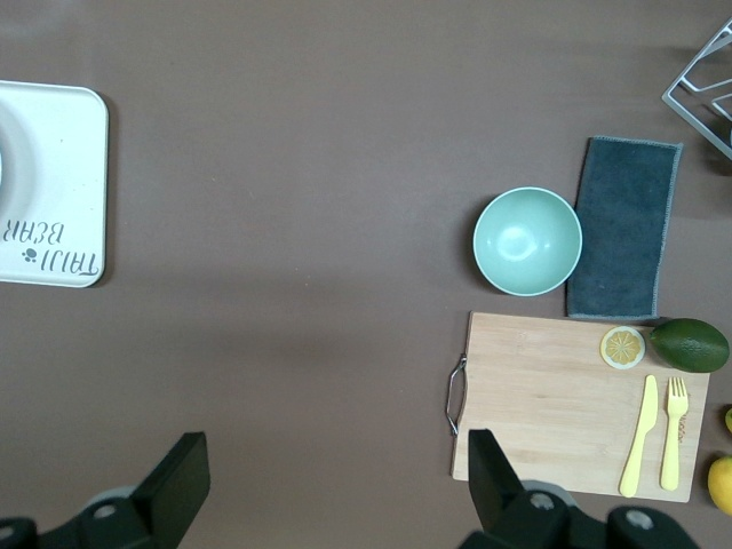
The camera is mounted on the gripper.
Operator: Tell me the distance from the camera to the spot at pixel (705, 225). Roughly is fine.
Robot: 0.58 meters.
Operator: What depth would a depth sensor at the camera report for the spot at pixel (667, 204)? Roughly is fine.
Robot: 0.58 meters.
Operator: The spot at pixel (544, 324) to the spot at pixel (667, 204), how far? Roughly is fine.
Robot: 0.22 meters.
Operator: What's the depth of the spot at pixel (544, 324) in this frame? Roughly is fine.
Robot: 0.59 meters.
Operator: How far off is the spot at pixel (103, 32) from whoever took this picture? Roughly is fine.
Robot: 0.57 meters.
